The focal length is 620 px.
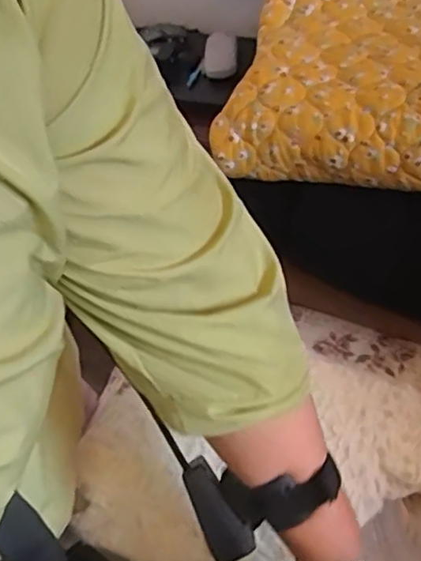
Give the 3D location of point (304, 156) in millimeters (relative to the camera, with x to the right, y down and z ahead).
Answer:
(96, -123, 613)

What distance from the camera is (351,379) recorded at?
58.2 cm

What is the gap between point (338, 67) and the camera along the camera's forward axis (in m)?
0.622

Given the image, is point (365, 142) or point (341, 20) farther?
point (341, 20)

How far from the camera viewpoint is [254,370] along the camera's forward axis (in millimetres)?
352

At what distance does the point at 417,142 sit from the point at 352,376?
22.9 centimetres

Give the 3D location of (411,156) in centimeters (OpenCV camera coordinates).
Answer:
(18.8, -11.5, 55.7)

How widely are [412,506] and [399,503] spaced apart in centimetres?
1.7

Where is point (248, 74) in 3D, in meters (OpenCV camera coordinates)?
(0.043, -0.211, 0.649)

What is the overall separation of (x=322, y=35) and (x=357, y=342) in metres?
0.354

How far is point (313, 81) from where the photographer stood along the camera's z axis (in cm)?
61.7

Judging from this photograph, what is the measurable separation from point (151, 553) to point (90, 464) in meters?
0.093

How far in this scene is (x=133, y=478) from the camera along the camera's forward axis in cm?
55.4

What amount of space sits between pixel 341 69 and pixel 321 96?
43mm

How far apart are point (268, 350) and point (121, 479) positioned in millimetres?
260

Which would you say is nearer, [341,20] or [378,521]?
[378,521]

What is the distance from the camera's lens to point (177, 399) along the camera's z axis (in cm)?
36.0

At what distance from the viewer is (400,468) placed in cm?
53.9

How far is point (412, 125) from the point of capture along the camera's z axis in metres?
0.552

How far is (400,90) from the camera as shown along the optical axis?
1.850 feet
